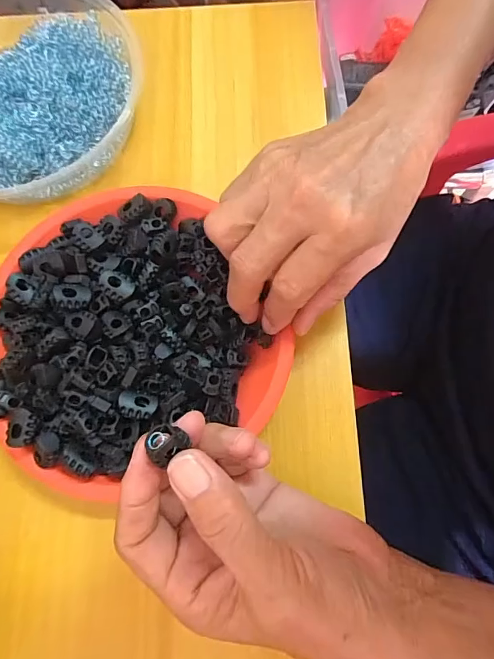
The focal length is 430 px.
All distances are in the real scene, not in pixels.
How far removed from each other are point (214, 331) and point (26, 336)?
0.377ft

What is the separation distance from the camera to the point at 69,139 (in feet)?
1.014

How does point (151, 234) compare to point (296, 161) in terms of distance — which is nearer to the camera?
point (296, 161)

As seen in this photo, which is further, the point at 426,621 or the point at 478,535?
the point at 478,535

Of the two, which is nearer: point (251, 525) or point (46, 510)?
point (251, 525)

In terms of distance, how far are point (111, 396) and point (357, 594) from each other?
15.5 cm

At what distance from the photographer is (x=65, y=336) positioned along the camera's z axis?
10.07 inches

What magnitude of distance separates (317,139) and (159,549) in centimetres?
21.1

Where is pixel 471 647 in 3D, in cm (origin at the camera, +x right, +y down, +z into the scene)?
(10.1, 14.2, 19.5)

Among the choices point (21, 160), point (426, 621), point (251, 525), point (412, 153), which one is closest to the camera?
point (251, 525)

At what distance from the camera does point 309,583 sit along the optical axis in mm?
164

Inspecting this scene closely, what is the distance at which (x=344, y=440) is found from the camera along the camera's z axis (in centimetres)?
27.0

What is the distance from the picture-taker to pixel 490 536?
1.124ft

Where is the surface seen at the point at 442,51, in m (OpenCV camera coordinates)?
(0.112, -0.160, 0.235)

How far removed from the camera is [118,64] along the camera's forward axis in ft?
1.030

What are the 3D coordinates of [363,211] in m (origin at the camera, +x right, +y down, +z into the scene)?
(0.055, -0.057, 0.198)

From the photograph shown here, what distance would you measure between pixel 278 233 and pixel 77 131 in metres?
0.199

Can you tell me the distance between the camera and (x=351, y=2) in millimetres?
623

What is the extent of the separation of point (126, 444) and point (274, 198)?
0.155 metres

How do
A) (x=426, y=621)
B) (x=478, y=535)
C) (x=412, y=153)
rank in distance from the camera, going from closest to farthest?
(x=426, y=621), (x=412, y=153), (x=478, y=535)

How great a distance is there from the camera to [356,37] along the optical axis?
2.215ft

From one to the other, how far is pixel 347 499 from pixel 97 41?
366 mm

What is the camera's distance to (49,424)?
0.250 meters
